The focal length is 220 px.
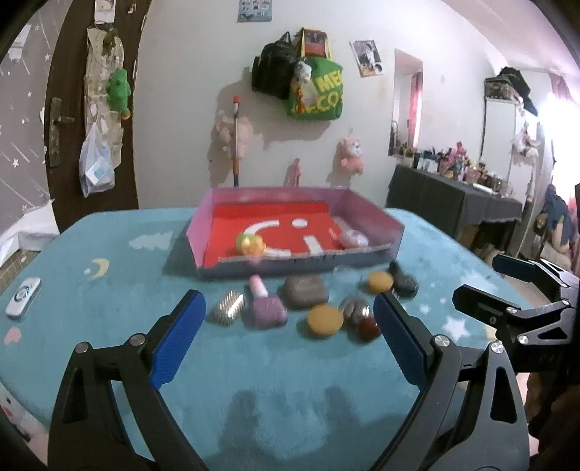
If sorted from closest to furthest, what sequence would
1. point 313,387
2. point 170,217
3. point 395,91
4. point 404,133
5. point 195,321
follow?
point 195,321 → point 313,387 → point 170,217 → point 395,91 → point 404,133

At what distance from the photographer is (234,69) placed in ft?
3.426

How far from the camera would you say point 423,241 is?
0.426 m

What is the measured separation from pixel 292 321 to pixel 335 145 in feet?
4.456

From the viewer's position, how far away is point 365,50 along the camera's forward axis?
1.094 m

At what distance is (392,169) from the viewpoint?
152.8 cm

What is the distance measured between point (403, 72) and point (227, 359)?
1.899 meters

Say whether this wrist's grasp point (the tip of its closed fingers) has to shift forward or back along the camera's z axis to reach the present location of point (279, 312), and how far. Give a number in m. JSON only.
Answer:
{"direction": "forward", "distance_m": 0.091}

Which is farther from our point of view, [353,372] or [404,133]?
[404,133]

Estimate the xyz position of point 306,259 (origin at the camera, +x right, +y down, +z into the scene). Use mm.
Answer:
(24, 37, 288)

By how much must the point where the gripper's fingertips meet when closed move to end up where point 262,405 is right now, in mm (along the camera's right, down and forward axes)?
(-20, 106, 9)

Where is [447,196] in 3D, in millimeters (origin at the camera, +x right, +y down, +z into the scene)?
(914, -198, 1032)

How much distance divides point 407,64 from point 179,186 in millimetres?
1887

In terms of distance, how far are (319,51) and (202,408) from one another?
149.6 centimetres

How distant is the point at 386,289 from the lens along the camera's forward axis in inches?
10.55

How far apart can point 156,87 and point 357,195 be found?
134.5cm

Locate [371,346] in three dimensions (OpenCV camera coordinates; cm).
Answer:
(8.7, 12.0, 19.8)

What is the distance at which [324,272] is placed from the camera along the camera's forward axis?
1.040 ft

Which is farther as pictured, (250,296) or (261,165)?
(261,165)

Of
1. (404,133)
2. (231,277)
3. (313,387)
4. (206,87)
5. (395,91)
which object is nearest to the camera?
(313,387)

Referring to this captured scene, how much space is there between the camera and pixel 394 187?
1536mm

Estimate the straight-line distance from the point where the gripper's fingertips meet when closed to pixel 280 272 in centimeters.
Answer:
16.9

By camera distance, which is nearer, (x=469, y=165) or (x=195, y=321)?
(x=195, y=321)

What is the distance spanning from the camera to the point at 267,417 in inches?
5.10

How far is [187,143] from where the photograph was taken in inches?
46.84

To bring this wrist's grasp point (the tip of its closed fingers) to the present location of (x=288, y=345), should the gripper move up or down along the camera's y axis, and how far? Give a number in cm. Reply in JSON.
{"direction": "down", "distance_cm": 7.8}

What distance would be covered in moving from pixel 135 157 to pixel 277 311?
1.446 m
